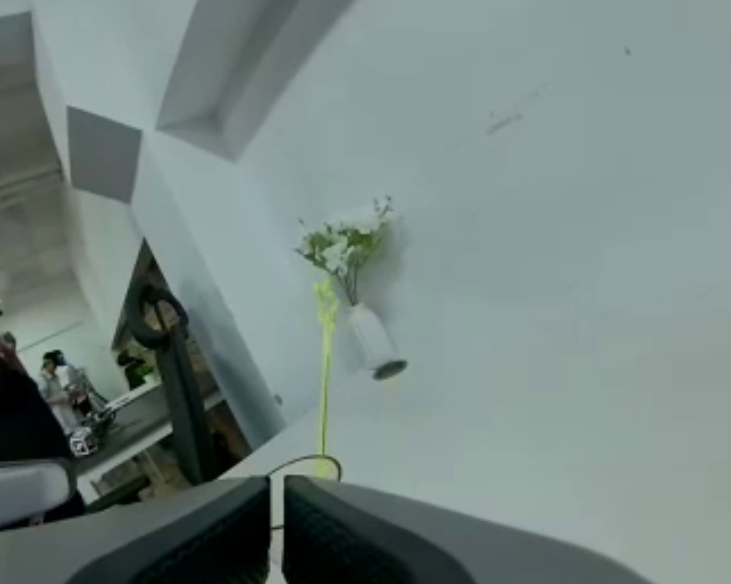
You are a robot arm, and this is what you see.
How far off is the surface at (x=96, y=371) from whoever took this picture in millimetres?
3542 millimeters.
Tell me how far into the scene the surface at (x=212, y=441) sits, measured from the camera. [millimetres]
616 millimeters.
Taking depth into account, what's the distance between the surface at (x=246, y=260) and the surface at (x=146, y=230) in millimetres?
444 millimeters.
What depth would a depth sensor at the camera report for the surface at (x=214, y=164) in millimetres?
760 millimeters.
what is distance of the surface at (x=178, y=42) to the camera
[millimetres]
493 millimeters.
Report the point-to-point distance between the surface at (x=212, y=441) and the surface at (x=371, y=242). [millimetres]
507 millimeters.
